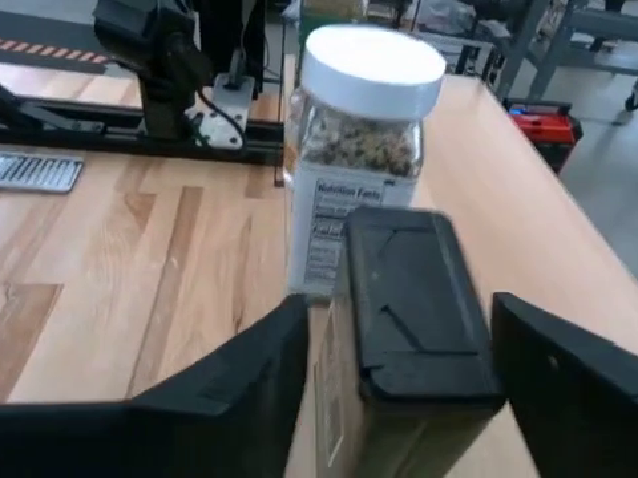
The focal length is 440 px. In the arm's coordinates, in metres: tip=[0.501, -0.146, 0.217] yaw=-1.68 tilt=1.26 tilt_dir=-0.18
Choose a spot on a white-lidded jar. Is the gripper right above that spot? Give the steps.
White-lidded jar: pixel (354, 146)
Spot straight below the gripper: (404, 313)
Error right in the picture ≈ -0.017 m
Error up in the picture ≈ 0.052 m
Picture right, in the arm's axes = (cos(yaw), sin(yaw)) = (cos(-1.68), sin(-1.68)) = (-0.109, -0.994)
Picture up, in the arm's axes = (-sin(yaw), cos(yaw)) = (0.994, -0.109)
Move = error right · picture right + error up · picture up = -0.017 · (-0.109, -0.994) + 0.052 · (0.994, -0.109) = (0.054, 0.011) m
Goal = tip + move = (0.501, -0.146) + (0.054, 0.011) = (0.555, -0.135) m
Length of the move = √(0.054² + 0.011²) = 0.055 m
Lined up (within 0.02 m)? 0.055 ≥ 0.02, so no
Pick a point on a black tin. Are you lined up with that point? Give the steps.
Black tin: pixel (414, 312)
Spot straight below the gripper: (404, 313)
Error right in the picture ≈ -0.002 m
Error up in the picture ≈ -0.010 m
Picture right, in the arm's axes = (cos(yaw), sin(yaw)) = (cos(-1.68), sin(-1.68)) = (-0.109, -0.994)
Picture up, in the arm's axes = (-sin(yaw), cos(yaw)) = (0.994, -0.109)
Move = error right · picture right + error up · picture up = -0.002 · (-0.109, -0.994) + (-0.010) · (0.994, -0.109) = (-0.010, 0.003) m
Goal = tip + move = (0.501, -0.146) + (-0.010, 0.003) = (0.491, -0.143) m
Length of the move = √((-0.010)² + 0.003²) = 0.010 m
Lined up (within 0.02 m)? 0.010 < 0.02, so yes
